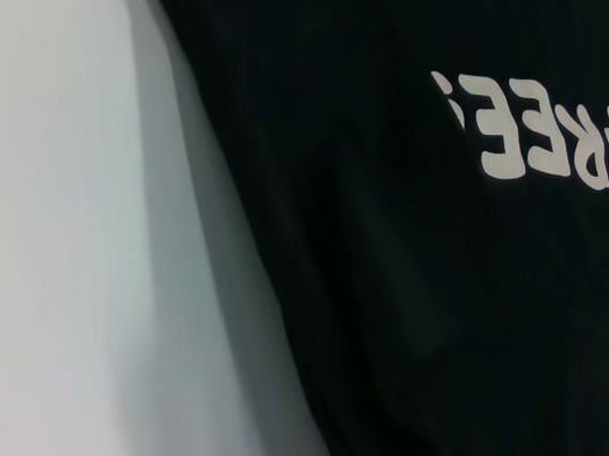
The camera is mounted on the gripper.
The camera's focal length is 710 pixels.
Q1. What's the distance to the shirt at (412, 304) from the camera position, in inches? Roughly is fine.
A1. I'd say 10 inches.

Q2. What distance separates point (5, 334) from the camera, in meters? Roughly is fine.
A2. 0.18 meters or so.

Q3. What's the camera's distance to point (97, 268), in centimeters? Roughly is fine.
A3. It's roughly 20 centimeters from the lens.

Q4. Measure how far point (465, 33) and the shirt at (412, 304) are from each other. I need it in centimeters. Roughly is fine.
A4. Approximately 17 centimeters.

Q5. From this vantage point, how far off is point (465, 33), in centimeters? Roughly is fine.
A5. That's 35 centimeters.

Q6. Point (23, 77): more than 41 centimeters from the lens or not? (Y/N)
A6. N

